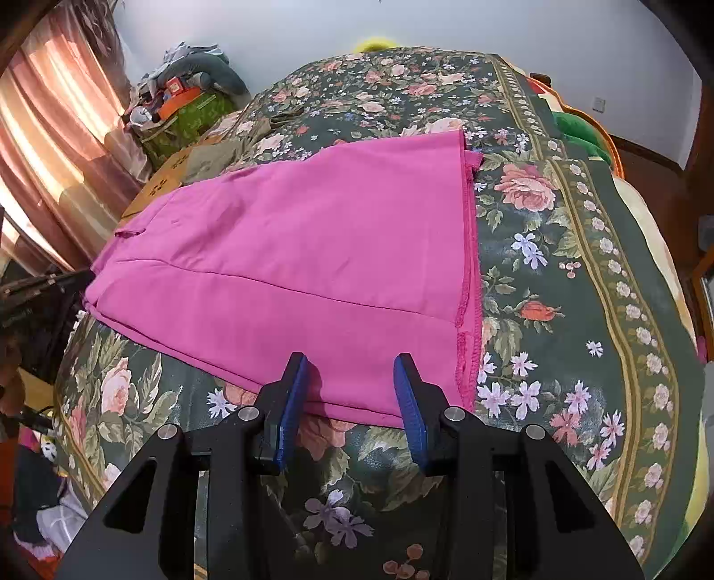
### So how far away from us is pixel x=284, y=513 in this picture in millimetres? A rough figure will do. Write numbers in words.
seventy-nine millimetres

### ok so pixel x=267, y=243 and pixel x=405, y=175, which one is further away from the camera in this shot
pixel x=405, y=175

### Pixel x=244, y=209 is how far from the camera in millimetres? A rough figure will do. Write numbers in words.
one hundred ninety-six millimetres

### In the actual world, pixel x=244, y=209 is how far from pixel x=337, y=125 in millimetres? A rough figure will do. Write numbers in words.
two hundred thirty-four millimetres

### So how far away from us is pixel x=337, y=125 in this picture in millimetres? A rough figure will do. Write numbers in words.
three hundred thirty-seven millimetres

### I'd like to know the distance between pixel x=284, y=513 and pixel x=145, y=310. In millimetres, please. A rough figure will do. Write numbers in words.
one hundred thirty-two millimetres

